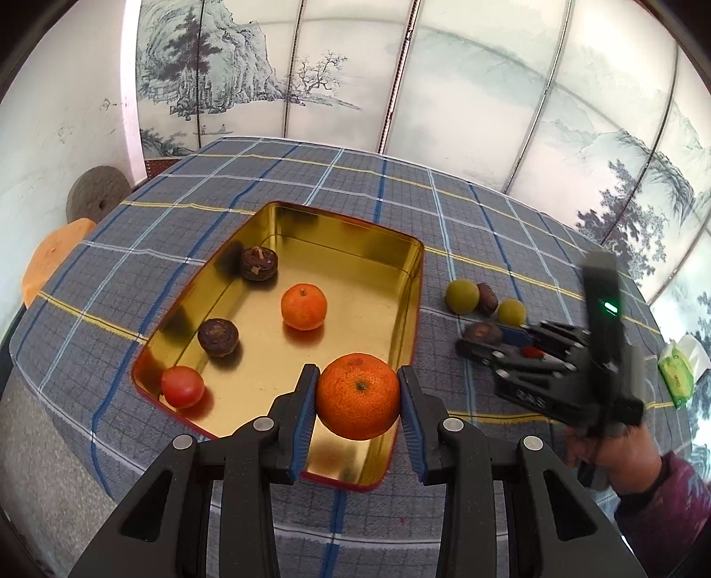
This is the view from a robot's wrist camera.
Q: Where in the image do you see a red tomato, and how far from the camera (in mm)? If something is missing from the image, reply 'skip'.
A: column 182, row 387, 154 millimetres
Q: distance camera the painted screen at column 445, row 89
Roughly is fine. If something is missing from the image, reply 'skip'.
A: 660 millimetres
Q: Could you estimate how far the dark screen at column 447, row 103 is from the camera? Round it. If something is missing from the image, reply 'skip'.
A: skip
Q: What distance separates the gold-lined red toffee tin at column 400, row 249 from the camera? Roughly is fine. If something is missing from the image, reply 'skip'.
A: 289 millimetres
